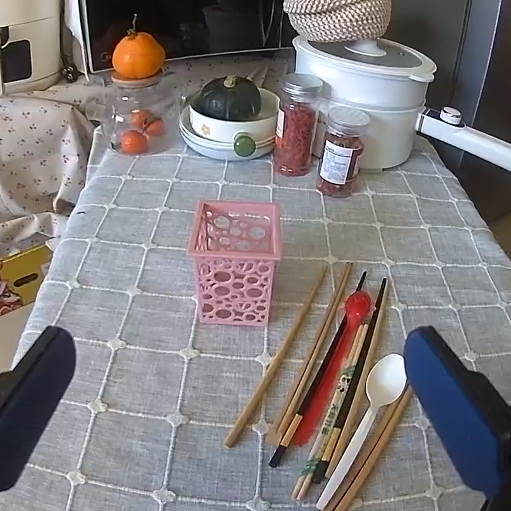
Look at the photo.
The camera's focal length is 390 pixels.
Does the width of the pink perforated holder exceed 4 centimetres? yep
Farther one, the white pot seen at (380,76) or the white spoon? the white pot
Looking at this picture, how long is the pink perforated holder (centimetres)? approx. 11.8 centimetres
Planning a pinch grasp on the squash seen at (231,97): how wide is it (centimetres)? approx. 10.1 centimetres
